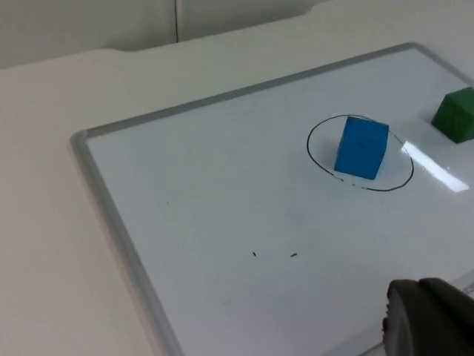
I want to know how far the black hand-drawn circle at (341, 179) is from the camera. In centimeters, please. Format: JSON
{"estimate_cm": 55}
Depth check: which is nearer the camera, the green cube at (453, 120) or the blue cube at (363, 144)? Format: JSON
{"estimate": "blue cube"}
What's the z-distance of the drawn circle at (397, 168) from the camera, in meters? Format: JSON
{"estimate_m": 0.57}
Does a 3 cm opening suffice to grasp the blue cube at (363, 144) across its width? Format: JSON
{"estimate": false}
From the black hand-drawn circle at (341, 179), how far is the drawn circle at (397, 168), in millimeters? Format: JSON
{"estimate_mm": 76}
